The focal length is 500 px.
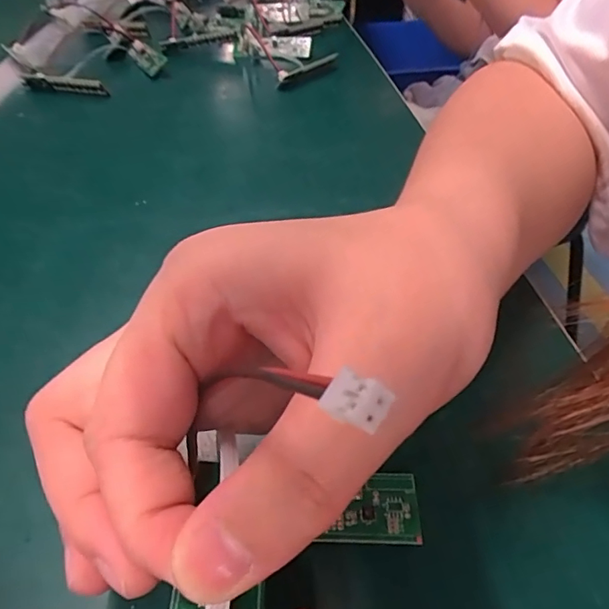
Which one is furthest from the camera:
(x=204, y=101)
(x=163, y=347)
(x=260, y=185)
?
(x=204, y=101)

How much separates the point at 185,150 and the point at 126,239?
0.12m

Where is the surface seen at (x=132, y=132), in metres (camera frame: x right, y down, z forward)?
(-0.134, -0.134, 0.389)

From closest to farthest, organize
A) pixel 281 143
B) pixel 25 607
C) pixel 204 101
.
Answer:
pixel 25 607
pixel 281 143
pixel 204 101

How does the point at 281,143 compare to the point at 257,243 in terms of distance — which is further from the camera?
the point at 281,143

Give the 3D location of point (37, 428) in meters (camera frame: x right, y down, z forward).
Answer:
(-0.060, 0.028, 0.114)

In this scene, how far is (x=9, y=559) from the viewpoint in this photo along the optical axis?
15.1 cm

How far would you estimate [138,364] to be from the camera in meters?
0.10

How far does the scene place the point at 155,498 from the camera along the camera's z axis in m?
0.10

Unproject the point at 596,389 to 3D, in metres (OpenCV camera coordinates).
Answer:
(0.093, 0.027, 0.159)

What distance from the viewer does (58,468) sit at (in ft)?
0.36

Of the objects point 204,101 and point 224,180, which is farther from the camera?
point 204,101

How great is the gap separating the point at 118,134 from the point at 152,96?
9.4 centimetres

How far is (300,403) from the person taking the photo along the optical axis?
90mm

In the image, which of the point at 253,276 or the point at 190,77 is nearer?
the point at 253,276

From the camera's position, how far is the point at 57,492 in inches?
4.24

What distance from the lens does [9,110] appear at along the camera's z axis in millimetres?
419

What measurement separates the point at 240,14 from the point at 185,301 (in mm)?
697

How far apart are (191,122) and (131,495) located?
0.36 m

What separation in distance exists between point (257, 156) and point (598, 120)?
8.21 inches

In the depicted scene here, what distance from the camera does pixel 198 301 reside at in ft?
0.33

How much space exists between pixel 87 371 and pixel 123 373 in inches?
0.98

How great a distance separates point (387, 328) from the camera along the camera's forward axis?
0.304 ft
